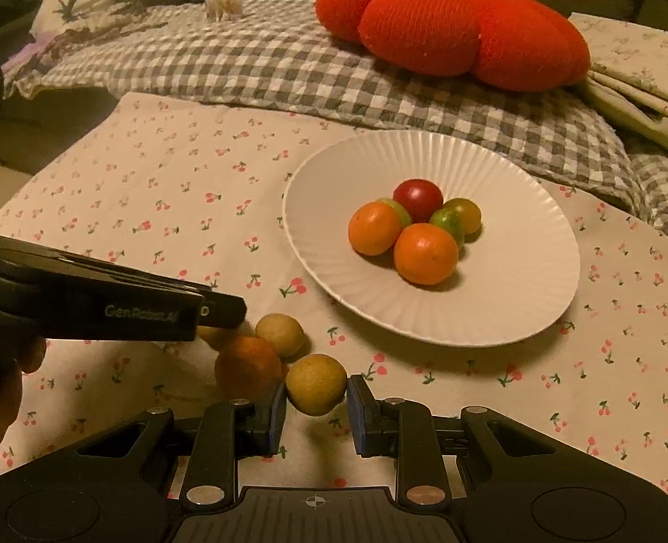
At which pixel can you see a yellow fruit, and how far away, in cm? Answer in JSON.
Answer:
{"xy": [316, 384], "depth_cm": 13.0}

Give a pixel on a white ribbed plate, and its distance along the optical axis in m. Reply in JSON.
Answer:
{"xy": [518, 299], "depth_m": 0.220}

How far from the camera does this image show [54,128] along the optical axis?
0.628 m

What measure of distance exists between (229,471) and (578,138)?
44.9cm

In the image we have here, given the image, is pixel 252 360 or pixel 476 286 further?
pixel 476 286

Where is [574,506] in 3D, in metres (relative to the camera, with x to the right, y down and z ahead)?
(0.042, 0.039, 0.045)

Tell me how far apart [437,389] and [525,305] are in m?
0.076

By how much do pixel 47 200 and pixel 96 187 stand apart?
68 mm

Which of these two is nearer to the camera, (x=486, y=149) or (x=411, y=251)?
(x=411, y=251)

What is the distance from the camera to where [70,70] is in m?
0.519

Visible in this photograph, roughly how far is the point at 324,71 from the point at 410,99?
10.4 cm

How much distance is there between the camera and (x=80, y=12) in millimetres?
798

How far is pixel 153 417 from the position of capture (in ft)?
0.267

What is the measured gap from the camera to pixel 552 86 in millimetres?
326

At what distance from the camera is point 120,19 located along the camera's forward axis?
70.2 centimetres

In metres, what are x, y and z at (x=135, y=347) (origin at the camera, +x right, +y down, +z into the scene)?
(-0.130, 0.048, 0.217)

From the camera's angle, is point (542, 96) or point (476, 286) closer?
point (476, 286)

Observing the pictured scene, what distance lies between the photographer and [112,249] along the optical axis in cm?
27.6

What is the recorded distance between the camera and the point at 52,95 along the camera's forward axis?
0.549m

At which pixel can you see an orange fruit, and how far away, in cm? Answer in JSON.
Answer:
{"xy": [248, 365], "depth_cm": 18.1}
